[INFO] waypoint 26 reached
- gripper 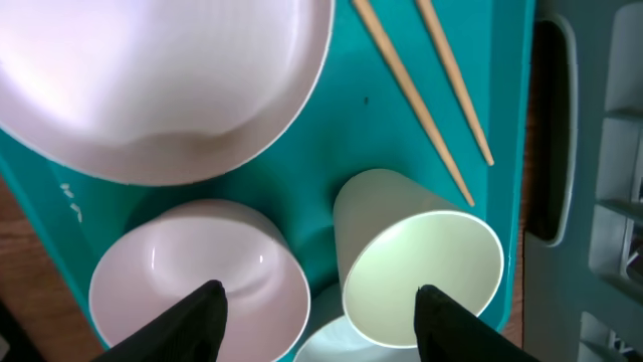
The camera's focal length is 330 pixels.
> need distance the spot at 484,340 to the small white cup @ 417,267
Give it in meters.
0.134 metres
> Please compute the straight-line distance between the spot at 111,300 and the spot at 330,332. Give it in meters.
0.156 metres
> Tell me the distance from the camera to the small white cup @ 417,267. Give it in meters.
0.192 metres
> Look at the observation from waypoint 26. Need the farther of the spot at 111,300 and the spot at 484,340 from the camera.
the spot at 111,300
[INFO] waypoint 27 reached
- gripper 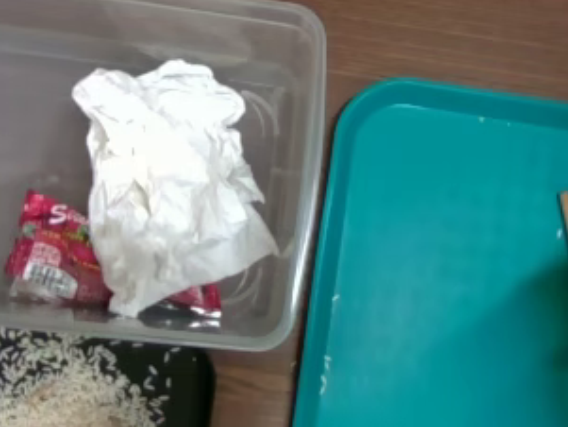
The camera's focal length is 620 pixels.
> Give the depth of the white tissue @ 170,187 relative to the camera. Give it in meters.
0.380 metres
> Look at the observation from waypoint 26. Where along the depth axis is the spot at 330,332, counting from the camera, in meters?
0.260 metres
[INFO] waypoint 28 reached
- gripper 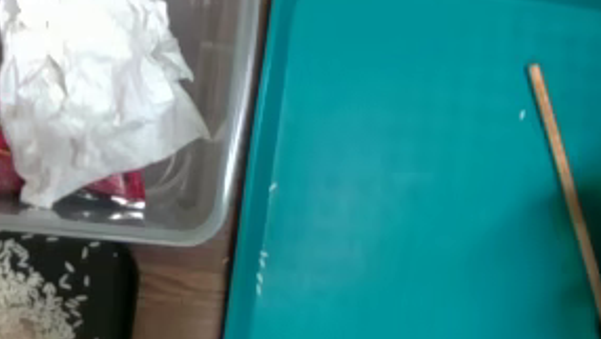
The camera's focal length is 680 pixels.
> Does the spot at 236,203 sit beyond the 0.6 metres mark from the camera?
no
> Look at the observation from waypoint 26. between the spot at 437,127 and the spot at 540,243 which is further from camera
the spot at 540,243
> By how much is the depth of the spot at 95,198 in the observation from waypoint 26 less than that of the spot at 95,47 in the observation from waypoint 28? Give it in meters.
0.165 metres
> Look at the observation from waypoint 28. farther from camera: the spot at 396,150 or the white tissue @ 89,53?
the spot at 396,150
